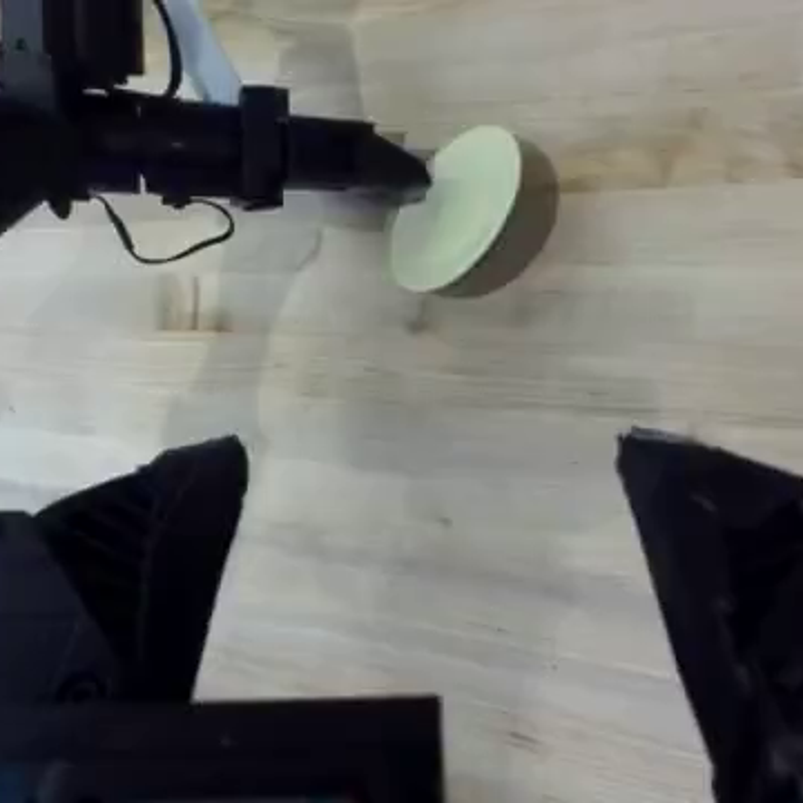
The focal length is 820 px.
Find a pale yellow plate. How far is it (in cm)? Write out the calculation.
Pixel: (449, 226)
Edge pixels: (406, 286), (510, 133)
Apparent size = sqrt((510 - 406)**2 + (286 - 133)**2) = 185 px
Real size ~ 11.4 cm
Depth = focal length * real size / apparent size = 820 * 11.4 / 185 = 50.5 cm
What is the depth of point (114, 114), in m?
0.460
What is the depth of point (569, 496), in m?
0.493
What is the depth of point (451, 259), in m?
0.503
